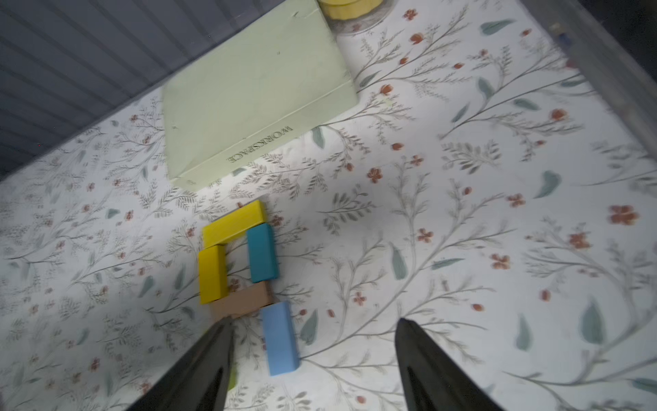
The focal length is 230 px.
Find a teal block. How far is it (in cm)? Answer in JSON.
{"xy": [262, 254], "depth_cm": 26.7}
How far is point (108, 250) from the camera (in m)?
0.381
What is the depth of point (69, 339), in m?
0.356
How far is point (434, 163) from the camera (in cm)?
24.4
